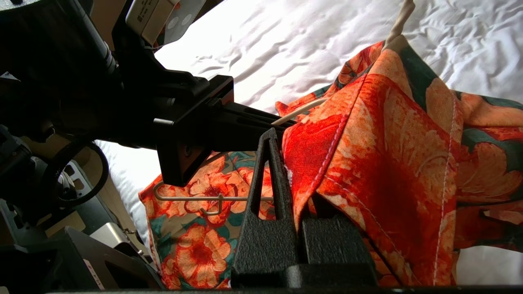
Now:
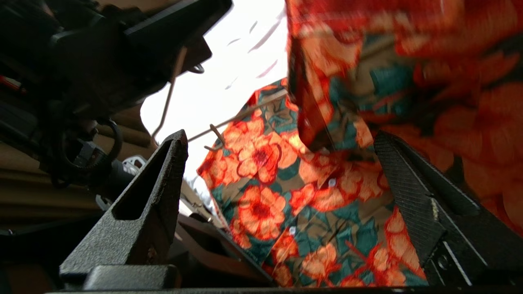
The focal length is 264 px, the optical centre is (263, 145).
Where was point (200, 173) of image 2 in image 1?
[142, 198]
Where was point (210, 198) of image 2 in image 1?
[146, 228]
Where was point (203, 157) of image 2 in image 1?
[151, 180]
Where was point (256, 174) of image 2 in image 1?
[205, 213]
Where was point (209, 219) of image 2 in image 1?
[139, 251]
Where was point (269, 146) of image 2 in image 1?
[225, 186]
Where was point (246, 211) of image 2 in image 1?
[184, 251]
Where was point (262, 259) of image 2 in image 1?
out of view
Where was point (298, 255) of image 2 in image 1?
out of view
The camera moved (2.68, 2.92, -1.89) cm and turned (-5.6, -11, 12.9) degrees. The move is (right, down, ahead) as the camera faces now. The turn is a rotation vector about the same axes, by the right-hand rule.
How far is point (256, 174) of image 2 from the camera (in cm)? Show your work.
In image 1: (205, 213)
Lens distortion: small
With the camera's turn undone = (205, 213) rotated by (5.6, 11, -12.9) degrees = (270, 190)
Parallax in y = 190 − 174 = 16 px
Pixels from centre = 190 − 145 = 45 px
Depth = (focal length × move down − pixels from centre × move ahead) ÷ parallax = (264 × 2.92 − 45 × (-1.89)) ÷ 16 = (770.88 − (-85.05)) ÷ 16 = 855.93 ÷ 16 = 53.5 cm
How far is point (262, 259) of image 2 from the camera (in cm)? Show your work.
In image 1: out of view, so can't triangulate
Depth by eye ≈ 48.3 cm
